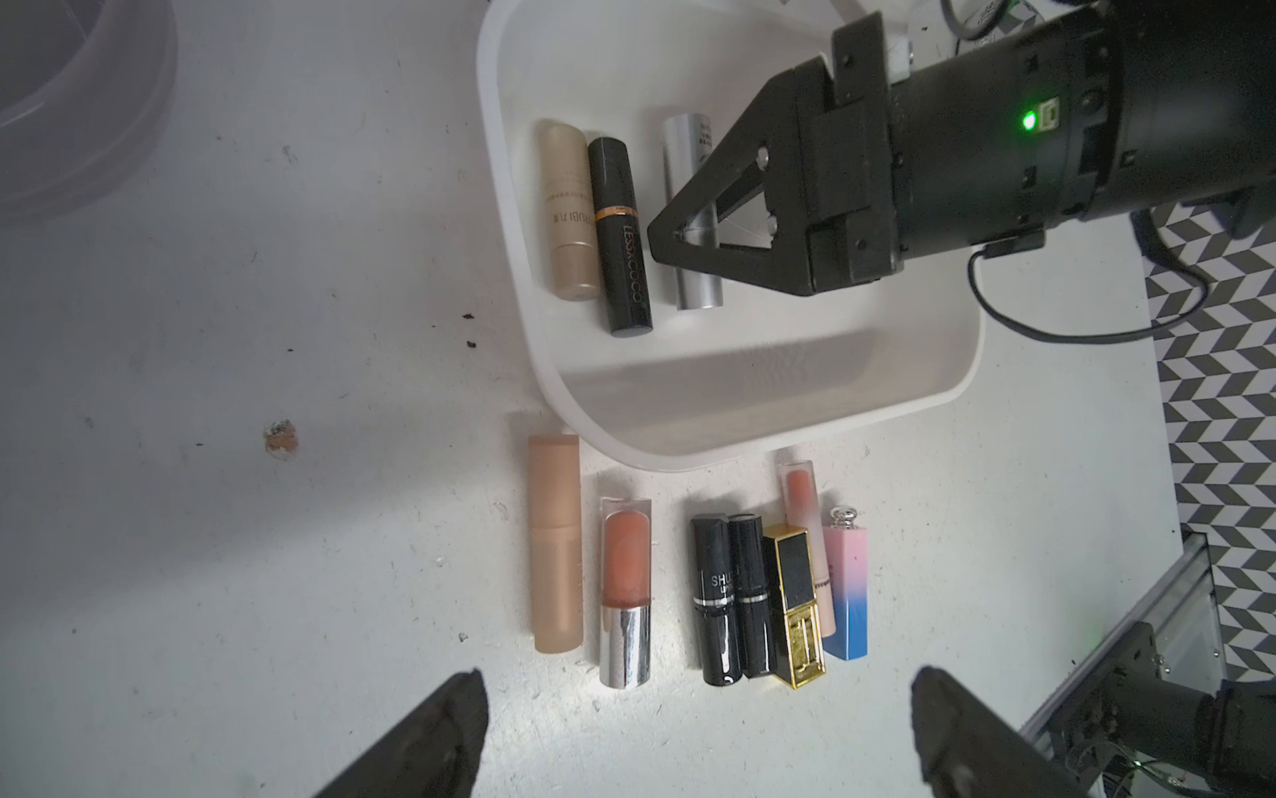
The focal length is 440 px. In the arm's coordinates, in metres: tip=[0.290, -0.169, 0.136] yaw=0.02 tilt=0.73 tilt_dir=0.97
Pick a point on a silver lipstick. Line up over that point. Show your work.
Silver lipstick: pixel (680, 158)
Going straight down, the gripper lands at: (562, 583)
Gap right in the image ≈ 0.051 m
Gap up in the image ≈ 0.188 m
Image right, in the arm's axes = (cos(yaw), sin(yaw)) = (cos(0.02), sin(0.02)) = (1.000, 0.020)
Image up, in the arm's axes = (-sin(yaw), cos(yaw)) = (-0.020, 1.000)
Move = gap right × image right + gap up × image up = 0.051 × (1.000, 0.020) + 0.188 × (-0.020, 1.000) = (0.047, 0.189) m
Goal = tip + move = (0.290, -0.169) + (0.047, 0.189) = (0.337, 0.020) m
Length of the move = √(0.047² + 0.189²) = 0.195 m
Lined up before the move (within 0.02 m)? 0.195 ≥ 0.02, so no
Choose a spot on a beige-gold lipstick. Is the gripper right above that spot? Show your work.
Beige-gold lipstick: pixel (567, 215)
Going straight down, the gripper lands at: (562, 583)
Gap right in the image ≈ -0.001 m
Gap up in the image ≈ 0.154 m
Image right, in the arm's axes = (cos(yaw), sin(yaw)) = (cos(0.02), sin(0.02)) = (1.000, 0.020)
Image up, in the arm's axes = (-sin(yaw), cos(yaw)) = (-0.020, 1.000)
Move = gap right × image right + gap up × image up = -0.001 × (1.000, 0.020) + 0.154 × (-0.020, 1.000) = (-0.004, 0.154) m
Goal = tip + move = (0.290, -0.169) + (-0.004, 0.154) = (0.286, -0.015) m
Length of the move = √((-0.004)² + 0.154²) = 0.154 m
Lined up (within 0.02 m)? 0.154 ≥ 0.02, so no
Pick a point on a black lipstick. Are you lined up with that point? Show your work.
Black lipstick: pixel (619, 235)
Going straight down, the gripper lands at: (562, 583)
Gap right in the image ≈ 0.022 m
Gap up in the image ≈ 0.147 m
Image right, in the arm's axes = (cos(yaw), sin(yaw)) = (cos(0.02), sin(0.02)) = (1.000, 0.020)
Image up, in the arm's axes = (-sin(yaw), cos(yaw)) = (-0.020, 1.000)
Move = gap right × image right + gap up × image up = 0.022 × (1.000, 0.020) + 0.147 × (-0.020, 1.000) = (0.019, 0.147) m
Goal = tip + move = (0.290, -0.169) + (0.019, 0.147) = (0.309, -0.022) m
Length of the move = √(0.019² + 0.147²) = 0.148 m
Lined up (within 0.02 m)? 0.148 ≥ 0.02, so no
